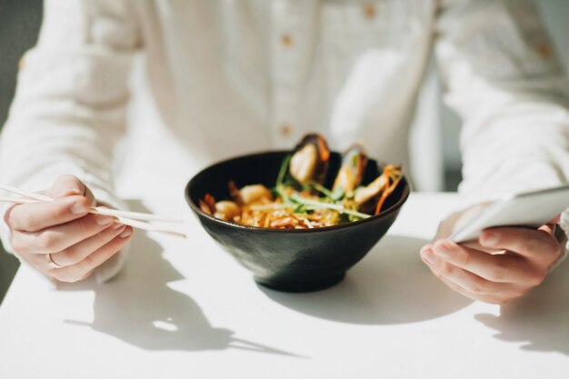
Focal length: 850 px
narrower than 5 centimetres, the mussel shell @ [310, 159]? yes
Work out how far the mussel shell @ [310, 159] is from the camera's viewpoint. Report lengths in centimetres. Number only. 74.4
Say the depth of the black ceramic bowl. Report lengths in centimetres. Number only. 61.3
